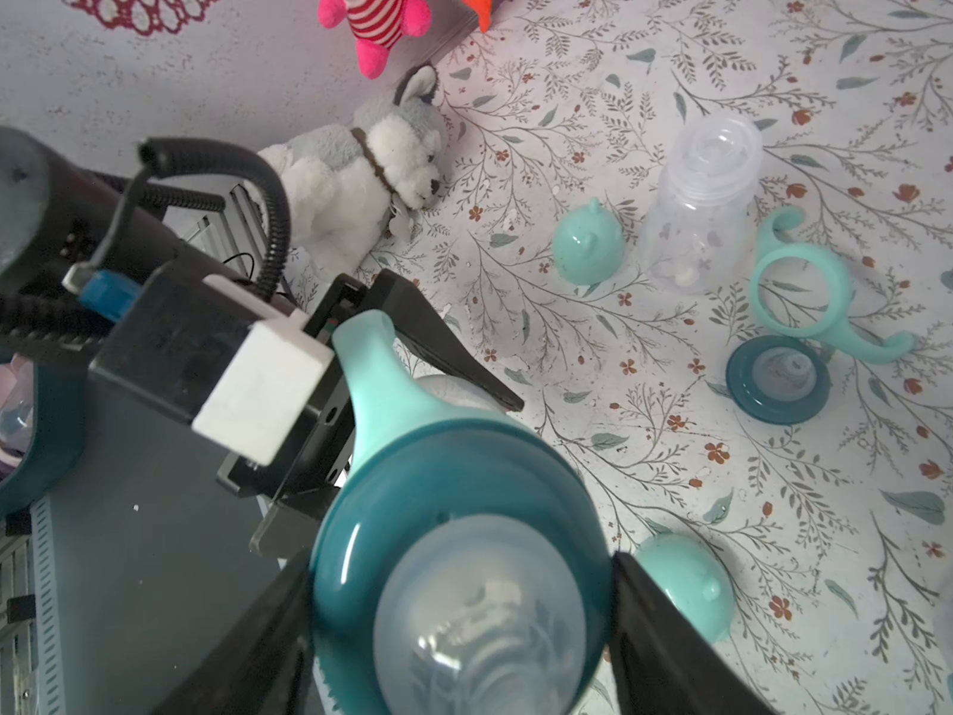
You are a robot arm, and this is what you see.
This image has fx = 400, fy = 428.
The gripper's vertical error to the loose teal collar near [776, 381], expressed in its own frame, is 7 cm down.
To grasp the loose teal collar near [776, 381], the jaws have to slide right.
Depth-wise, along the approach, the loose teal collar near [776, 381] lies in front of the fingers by 20 cm.
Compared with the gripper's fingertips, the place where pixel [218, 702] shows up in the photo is lower.
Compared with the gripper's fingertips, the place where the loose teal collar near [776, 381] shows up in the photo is higher.
